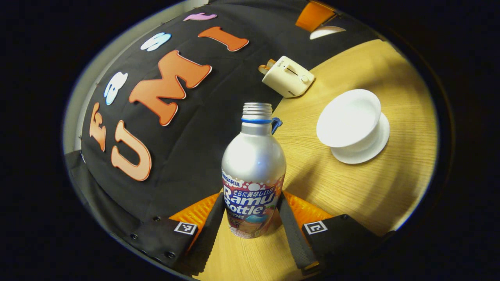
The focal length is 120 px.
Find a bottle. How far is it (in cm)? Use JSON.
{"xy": [254, 163], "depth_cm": 9.2}
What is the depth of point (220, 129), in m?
0.513
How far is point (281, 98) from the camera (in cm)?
56.5
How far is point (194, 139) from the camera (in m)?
0.486
